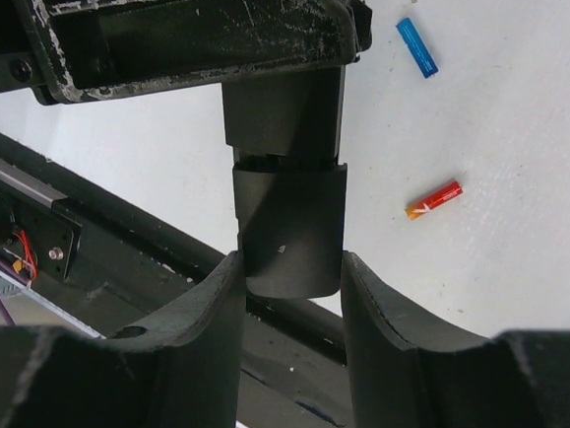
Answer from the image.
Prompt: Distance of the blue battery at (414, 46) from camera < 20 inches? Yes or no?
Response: Yes.

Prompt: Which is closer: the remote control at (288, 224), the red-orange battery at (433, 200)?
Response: That would be the remote control.

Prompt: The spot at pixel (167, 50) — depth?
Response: About 4.3 inches from the camera.

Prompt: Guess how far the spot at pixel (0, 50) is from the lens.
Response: That's 4.2 inches.

